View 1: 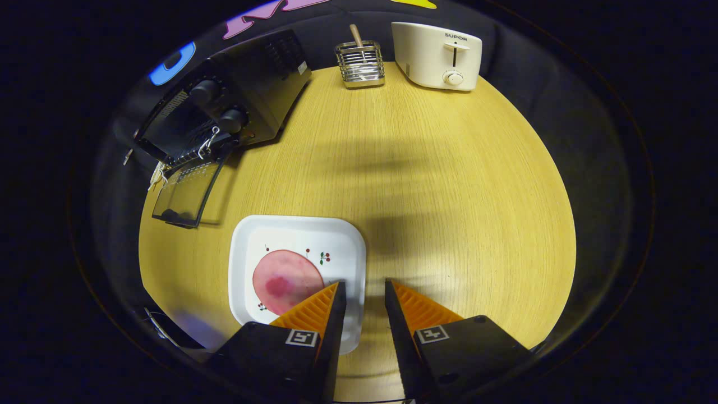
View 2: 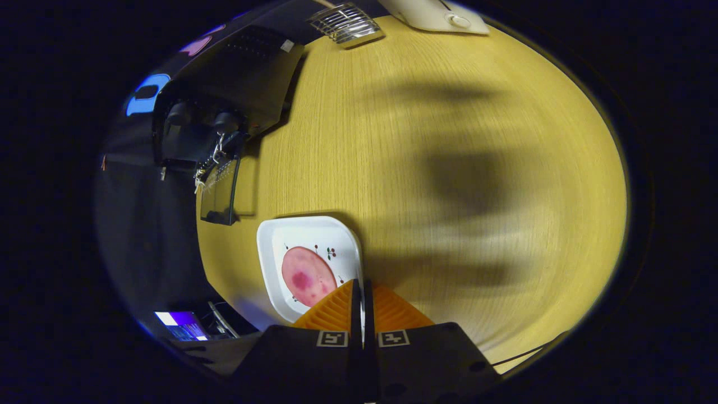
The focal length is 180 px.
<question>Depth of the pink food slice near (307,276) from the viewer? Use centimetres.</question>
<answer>17.4</answer>
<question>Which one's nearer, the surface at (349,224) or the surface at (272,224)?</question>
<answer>surface at (349,224)</answer>
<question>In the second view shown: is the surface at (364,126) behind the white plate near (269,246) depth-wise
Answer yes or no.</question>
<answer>no</answer>
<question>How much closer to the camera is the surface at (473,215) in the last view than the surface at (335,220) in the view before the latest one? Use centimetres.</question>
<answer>5.8</answer>
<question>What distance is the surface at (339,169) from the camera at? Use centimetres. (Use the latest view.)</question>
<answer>16.5</answer>
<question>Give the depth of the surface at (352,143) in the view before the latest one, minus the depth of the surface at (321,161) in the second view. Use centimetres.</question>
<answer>4.8</answer>
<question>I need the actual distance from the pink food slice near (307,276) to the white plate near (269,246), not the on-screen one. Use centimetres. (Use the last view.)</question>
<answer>6.9</answer>
